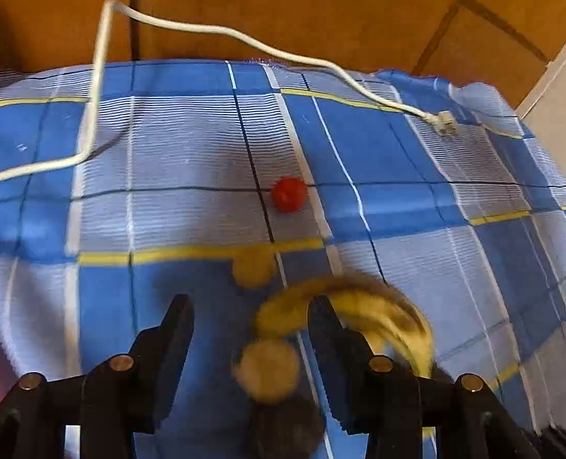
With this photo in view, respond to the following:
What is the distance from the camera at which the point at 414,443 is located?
0.161 ft

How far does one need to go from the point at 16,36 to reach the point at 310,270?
0.362m

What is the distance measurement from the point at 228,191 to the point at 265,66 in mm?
167

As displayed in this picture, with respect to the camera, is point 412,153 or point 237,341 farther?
point 412,153

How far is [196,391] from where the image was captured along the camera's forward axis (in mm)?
151

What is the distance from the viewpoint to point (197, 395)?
15.1 centimetres

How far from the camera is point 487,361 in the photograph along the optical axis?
217 millimetres

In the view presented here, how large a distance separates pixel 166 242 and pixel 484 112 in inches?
21.62

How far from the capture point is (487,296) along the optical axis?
25.2 cm

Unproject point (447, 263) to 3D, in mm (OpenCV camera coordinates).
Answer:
(146, 31, 254)

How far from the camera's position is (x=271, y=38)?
1.023ft

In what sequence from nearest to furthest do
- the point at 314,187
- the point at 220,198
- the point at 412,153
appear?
1. the point at 220,198
2. the point at 314,187
3. the point at 412,153

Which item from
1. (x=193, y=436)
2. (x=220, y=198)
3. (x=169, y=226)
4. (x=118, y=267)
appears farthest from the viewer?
(x=220, y=198)

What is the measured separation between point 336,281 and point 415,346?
6.6cm

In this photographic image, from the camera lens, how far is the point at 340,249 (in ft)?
0.743

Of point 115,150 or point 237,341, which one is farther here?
point 115,150

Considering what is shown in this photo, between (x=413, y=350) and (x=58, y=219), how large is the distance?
23.9 cm

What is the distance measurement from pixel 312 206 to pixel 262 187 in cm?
4.0

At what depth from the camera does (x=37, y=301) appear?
0.441 ft

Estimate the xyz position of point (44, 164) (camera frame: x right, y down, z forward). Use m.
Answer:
(-0.170, -0.046, 0.178)

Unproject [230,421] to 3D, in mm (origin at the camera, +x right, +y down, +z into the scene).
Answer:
(-26, 105, 149)

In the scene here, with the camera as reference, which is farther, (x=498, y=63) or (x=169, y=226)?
(x=498, y=63)

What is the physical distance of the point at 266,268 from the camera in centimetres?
20.0
